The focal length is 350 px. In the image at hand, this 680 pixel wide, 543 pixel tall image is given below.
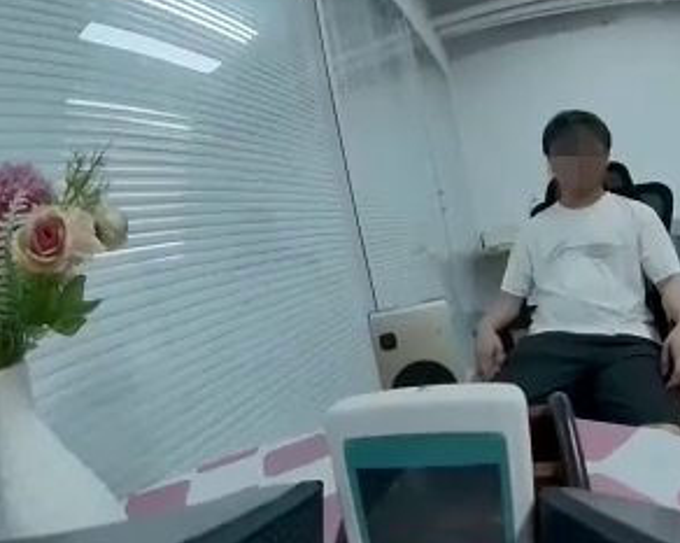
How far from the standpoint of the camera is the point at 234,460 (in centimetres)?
41.3

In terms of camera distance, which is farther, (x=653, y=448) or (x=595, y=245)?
(x=595, y=245)

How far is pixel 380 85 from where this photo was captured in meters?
1.47

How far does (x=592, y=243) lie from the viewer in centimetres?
82.1

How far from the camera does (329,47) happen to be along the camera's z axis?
112.1 centimetres

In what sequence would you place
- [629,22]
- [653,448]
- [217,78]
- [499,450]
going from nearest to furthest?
[499,450], [653,448], [217,78], [629,22]

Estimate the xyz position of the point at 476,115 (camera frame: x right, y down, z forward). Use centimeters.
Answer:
(114.4, -141.6, 285.5)

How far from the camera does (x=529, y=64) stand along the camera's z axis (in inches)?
100.26

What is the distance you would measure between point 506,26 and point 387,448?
3.64 meters

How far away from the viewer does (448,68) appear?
2913 mm

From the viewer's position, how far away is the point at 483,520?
0.06 m

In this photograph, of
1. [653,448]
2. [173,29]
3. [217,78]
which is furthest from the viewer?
[217,78]

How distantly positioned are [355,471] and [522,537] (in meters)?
0.04

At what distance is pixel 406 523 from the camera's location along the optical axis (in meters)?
0.07

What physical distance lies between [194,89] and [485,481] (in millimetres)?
787

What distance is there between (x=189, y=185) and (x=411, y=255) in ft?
3.34

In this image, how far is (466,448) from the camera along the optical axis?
67mm

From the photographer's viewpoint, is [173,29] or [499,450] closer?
[499,450]

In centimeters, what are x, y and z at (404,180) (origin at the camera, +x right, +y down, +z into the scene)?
(27.3, -40.7, 153.5)

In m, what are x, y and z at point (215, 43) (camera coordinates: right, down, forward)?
(-0.284, -0.490, 0.715)

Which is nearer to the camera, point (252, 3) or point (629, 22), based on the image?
point (252, 3)

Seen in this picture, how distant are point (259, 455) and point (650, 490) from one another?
0.42 metres

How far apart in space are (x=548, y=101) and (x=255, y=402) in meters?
3.14
